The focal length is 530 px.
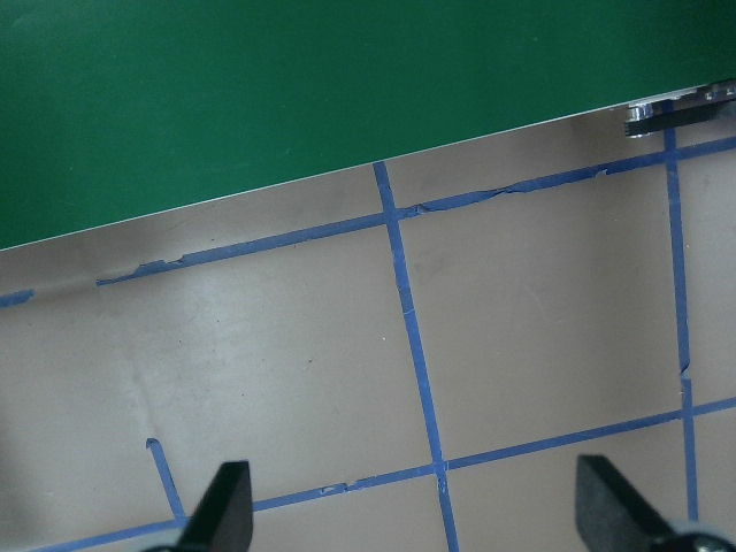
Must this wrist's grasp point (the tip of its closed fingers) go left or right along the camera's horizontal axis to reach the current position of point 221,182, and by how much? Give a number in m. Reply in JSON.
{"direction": "left", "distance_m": 0.114}

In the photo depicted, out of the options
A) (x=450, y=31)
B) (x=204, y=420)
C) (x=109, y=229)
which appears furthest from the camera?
(x=204, y=420)

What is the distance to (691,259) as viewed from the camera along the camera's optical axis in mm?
463

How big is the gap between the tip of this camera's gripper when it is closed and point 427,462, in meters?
0.36

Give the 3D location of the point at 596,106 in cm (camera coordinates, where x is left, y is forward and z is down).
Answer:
(-14.9, 35.7, -11.2)

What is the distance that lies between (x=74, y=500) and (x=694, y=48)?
620 mm

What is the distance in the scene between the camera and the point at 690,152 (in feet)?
1.45

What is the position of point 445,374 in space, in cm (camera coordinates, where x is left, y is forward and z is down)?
(-6.3, 47.5, 9.1)

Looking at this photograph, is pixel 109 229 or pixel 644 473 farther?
pixel 644 473

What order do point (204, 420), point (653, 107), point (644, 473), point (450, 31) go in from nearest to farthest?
point (450, 31), point (653, 107), point (204, 420), point (644, 473)

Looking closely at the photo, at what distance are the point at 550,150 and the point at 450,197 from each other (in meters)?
0.09

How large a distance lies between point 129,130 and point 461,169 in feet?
0.81

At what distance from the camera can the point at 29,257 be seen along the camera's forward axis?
1.410 ft

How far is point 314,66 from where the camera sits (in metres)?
0.35

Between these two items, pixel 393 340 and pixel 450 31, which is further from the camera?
pixel 393 340

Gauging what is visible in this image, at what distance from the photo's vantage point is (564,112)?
1.169ft

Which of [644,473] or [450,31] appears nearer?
[450,31]

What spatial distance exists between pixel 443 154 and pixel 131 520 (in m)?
0.43

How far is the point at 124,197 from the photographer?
35.7 cm

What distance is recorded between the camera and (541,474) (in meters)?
0.50

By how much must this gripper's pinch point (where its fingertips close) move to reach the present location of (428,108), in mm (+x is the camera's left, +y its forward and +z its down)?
(-25, 194, -169)

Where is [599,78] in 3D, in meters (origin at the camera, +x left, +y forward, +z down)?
(-0.150, 0.354, -0.129)

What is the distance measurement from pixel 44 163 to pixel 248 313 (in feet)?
0.61

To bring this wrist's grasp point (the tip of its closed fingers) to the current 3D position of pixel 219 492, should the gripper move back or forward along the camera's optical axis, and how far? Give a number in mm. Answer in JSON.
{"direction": "back", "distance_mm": 35}

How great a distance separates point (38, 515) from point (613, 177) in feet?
1.95

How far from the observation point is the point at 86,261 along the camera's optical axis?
0.43 m

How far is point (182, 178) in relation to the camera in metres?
0.36
